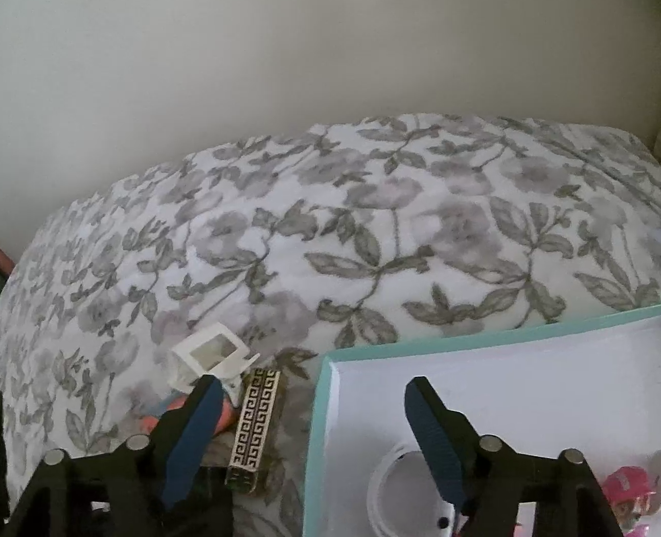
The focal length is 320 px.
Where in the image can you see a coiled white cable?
[395, 503]

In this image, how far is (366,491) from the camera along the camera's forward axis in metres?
0.14

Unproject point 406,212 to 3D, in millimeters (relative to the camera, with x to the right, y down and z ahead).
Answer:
(63, -47, 253)

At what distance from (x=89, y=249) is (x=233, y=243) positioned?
11.53 inches

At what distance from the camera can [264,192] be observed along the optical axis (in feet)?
1.05

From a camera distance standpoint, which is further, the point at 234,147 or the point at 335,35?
the point at 234,147

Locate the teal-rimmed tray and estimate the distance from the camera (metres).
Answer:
[321,447], 0.140 metres

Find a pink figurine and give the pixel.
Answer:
(633,503)

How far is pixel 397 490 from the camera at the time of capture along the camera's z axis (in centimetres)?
13.5

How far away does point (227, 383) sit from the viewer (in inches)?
6.85

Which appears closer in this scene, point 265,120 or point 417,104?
point 417,104

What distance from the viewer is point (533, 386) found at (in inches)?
5.84

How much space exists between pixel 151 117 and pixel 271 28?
25.4cm

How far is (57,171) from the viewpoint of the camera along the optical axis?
508 millimetres

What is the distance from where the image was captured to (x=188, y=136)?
45.1 centimetres

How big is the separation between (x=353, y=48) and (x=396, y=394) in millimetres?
393

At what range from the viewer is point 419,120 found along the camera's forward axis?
343 millimetres

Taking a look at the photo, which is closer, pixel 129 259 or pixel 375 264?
pixel 375 264

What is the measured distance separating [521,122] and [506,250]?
0.22 metres

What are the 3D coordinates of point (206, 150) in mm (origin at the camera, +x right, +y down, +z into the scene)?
(-186, -185, 433)
